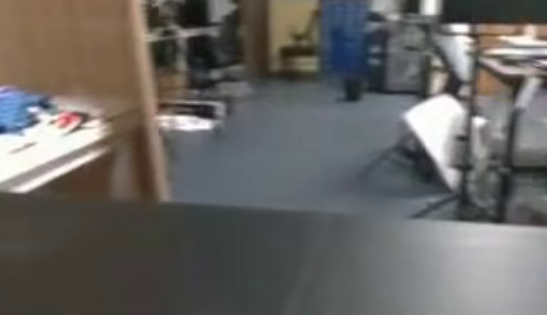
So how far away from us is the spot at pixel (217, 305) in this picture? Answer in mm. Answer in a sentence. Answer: The distance from the camera to the spot at pixel (217, 305) is 438mm.
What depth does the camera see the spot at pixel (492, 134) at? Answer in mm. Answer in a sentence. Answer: The camera is separated from the spot at pixel (492, 134) by 3373mm.
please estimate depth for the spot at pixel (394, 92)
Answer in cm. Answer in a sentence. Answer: From where the picture was taken, the spot at pixel (394, 92) is about 622.5cm away.
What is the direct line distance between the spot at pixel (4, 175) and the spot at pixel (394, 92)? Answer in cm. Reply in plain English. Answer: Straight-line distance, the spot at pixel (4, 175) to the spot at pixel (394, 92): 568.4cm.
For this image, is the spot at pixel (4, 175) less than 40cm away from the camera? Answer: No
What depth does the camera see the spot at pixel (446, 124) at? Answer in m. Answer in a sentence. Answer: The range from the camera to the spot at pixel (446, 124) is 3.262m.
